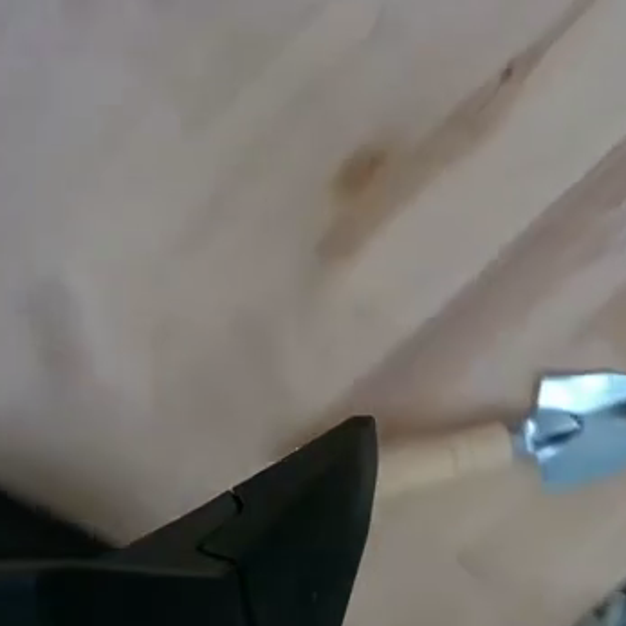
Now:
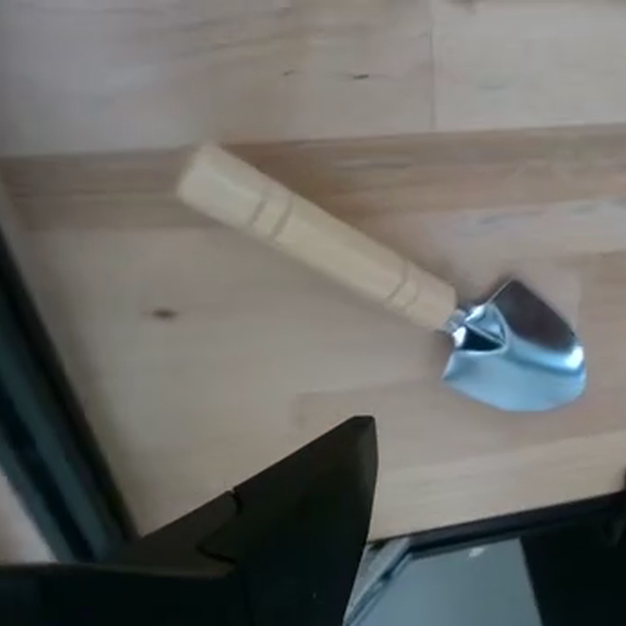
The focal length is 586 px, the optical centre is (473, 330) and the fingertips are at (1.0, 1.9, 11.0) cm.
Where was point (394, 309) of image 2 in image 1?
[465, 472]
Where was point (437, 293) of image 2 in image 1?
[488, 439]
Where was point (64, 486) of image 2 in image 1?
out of view
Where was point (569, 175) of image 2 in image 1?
[526, 284]
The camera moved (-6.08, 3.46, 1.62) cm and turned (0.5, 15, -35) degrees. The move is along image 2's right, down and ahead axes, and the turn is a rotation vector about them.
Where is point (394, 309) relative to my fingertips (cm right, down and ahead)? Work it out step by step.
Match in image 1: (465, 472)
Lens distortion: small
With the camera's turn undone = (465, 472) rotated by (-0.5, -15, 35) degrees = (229, 406)
Shift in x = 229 - 394 = -165 px
Pixels from centre = 229 - 473 = -244 px
Depth = (focal length × move right - pixels from centre × move ahead) / shift = (586 × (-6.08) - (-244) × 1.62) / (-165) = (-3562.88 - (-395.28)) / (-165) = -3167.6 / (-165) = 19.2 cm
Right of the camera = (x - centre x) × depth / focal length = (394 - 473) × 19.2 / 586 = -2.6 cm
Down from the camera = (y - centre y) × depth / focal length = (309 - 330) × 19.2 / 586 = -0.7 cm
Offset = (right, down, depth) - fingertips = (-2.6, -0.7, 19.2) - (1.0, 1.9, 11.0) = (-3.6, -2.6, 8.2) cm
Between the fingers? no
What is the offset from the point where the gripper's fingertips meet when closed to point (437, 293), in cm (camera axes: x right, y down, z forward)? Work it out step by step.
Match in image 1: (488, 439)
Lens distortion: small
With the camera's turn undone = (488, 439) rotated by (-0.5, -15, 35) degrees = (271, 390)
Shift in x = 271 - 437 = -166 px
Pixels from centre = 271 - 473 = -202 px
Depth = (focal length × move right - pixels from centre × move ahead) / shift = (586 × (-6.08) - (-202) × 1.62) / (-166) = (-3562.88 - (-327.24)) / (-166) = -3235.64 / (-166) = 19.5 cm
Right of the camera = (x - centre x) × depth / focal length = (437 - 473) × 19.5 / 586 = -1.2 cm
Down from the camera = (y - centre y) × depth / focal length = (293 - 330) × 19.5 / 586 = -1.2 cm
Offset = (right, down, depth) - fingertips = (-1.2, -1.2, 19.5) - (1.0, 1.9, 11.0) = (-2.2, -3.1, 8.5) cm
Between the fingers? no
